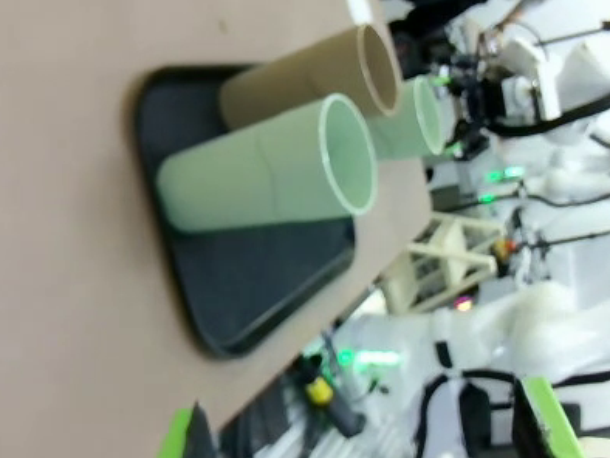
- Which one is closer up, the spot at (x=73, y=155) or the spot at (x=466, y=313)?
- The spot at (x=73, y=155).
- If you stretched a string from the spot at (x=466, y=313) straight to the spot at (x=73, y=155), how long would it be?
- Roughly 76.9cm in a straight line.
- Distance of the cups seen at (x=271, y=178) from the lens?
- That's 39.0cm.
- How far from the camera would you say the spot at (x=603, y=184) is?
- The depth is 211.6cm.
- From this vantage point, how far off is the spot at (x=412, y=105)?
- Roughly 55.8cm from the viewpoint.
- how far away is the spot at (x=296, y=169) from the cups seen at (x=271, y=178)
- 2.1cm or so.
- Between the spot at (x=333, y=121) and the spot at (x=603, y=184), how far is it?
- Estimated: 208.1cm.
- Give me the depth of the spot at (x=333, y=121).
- Depth: 42.7cm.
